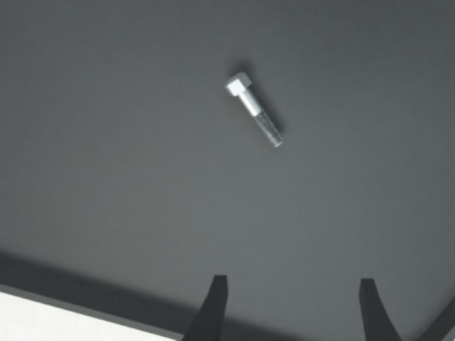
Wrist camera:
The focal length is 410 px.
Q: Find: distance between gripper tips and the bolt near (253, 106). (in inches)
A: approx. 2.5 inches
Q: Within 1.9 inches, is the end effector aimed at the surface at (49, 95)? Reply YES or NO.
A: NO
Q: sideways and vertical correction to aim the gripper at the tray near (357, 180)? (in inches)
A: right: 1.0 inches; up: 0.0 inches
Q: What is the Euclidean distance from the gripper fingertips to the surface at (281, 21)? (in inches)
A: approx. 3.4 inches
